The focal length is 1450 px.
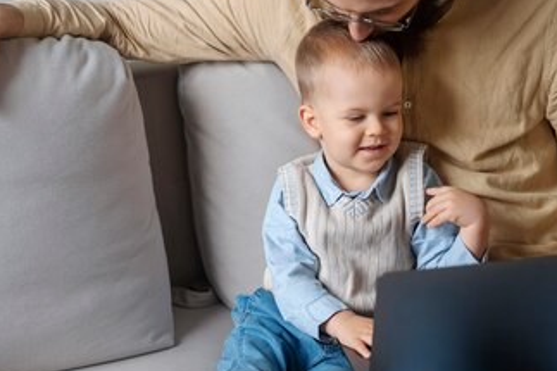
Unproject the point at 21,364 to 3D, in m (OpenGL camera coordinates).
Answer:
(-0.39, -0.27, -2.19)

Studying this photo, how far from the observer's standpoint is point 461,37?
2166 mm

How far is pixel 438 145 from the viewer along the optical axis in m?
2.20

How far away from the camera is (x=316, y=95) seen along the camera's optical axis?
205 cm

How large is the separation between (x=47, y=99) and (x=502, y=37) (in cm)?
68

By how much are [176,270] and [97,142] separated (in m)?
0.39

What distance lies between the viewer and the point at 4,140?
6.90 ft

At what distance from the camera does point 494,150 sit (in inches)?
87.2

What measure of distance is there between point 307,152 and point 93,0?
428 millimetres

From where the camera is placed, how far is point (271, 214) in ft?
6.99

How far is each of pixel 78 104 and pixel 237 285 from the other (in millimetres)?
422

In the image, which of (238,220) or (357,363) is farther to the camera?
(238,220)

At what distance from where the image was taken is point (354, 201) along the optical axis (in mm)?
2075

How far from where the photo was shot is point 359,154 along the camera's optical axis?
6.69 ft

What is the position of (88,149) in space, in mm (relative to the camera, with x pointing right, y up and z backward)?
(-286, 55, -2173)

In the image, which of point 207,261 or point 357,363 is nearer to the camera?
point 357,363

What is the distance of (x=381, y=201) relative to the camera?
6.86ft

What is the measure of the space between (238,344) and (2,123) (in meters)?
0.48

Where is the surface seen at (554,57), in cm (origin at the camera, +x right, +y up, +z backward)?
(41, 19, -218)

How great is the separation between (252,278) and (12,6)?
22.8 inches

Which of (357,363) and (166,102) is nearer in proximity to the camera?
(357,363)
